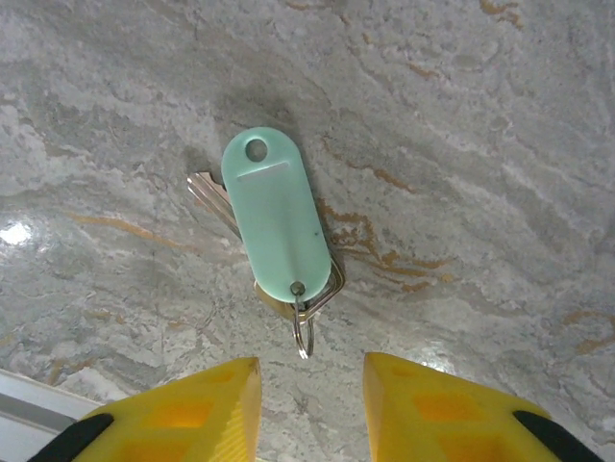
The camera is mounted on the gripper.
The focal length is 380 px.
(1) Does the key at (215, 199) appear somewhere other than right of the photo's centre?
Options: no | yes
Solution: yes
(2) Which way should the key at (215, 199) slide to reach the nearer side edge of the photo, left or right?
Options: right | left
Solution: left
